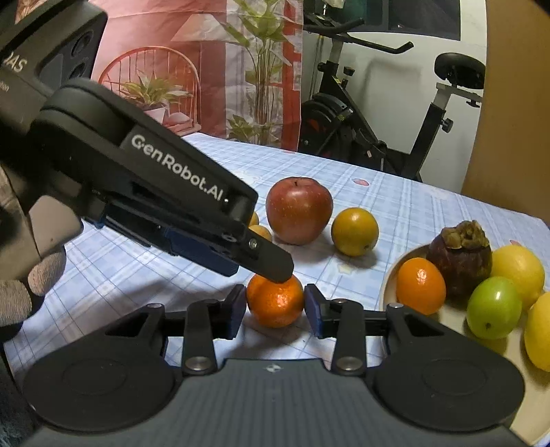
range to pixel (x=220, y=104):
95 cm
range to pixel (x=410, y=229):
26 cm
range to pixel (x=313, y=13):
93 cm
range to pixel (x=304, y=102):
123 cm
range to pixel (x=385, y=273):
20 cm
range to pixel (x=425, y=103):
94 cm
